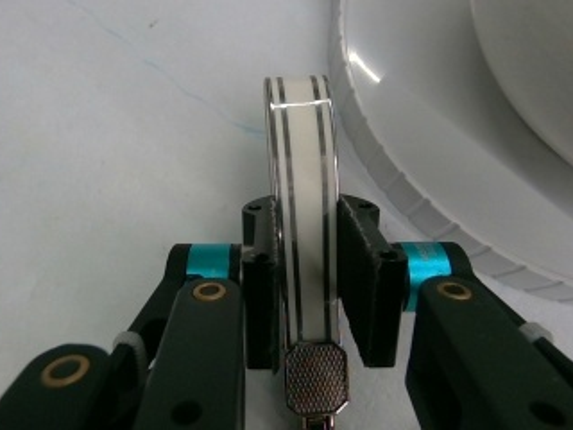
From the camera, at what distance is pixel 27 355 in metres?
0.10

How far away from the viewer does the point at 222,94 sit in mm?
132

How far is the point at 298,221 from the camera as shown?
0.291ft

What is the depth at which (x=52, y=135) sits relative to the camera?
0.402 feet

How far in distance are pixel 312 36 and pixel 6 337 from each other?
13.7cm

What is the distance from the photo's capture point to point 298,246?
89 mm

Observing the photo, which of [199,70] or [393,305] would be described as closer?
[393,305]

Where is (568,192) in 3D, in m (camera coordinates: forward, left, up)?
(0.115, -0.081, 0.006)

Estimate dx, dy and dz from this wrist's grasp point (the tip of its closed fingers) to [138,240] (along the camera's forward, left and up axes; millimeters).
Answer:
(2, 47, -1)

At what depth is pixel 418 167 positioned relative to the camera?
0.11 m

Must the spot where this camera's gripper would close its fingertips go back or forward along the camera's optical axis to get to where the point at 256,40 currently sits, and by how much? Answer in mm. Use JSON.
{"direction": "forward", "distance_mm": 27}

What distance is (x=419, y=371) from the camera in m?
0.07

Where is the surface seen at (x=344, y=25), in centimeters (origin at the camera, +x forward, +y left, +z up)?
(12.7, -1.9, 6.1)

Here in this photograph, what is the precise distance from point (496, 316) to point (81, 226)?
10.9cm

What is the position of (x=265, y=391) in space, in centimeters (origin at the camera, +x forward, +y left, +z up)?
(9.3, 0.5, -4.2)

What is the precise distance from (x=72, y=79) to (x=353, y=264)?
0.374ft

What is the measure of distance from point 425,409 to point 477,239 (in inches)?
2.21

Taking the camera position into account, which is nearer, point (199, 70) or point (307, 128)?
point (307, 128)

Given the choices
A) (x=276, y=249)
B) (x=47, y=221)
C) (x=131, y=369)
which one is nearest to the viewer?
(x=131, y=369)

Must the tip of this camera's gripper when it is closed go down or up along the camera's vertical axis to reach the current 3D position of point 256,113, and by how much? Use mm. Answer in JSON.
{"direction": "up", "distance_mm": 40}

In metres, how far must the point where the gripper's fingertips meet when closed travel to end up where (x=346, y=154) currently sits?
0.03

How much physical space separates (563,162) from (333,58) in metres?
0.08

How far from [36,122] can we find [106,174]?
0.103ft

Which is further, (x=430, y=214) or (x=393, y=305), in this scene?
(x=430, y=214)

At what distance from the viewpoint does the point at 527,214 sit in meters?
0.11

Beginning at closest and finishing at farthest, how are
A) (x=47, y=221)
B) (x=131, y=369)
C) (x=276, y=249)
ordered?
1. (x=131, y=369)
2. (x=276, y=249)
3. (x=47, y=221)

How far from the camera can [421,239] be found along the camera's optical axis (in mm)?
121
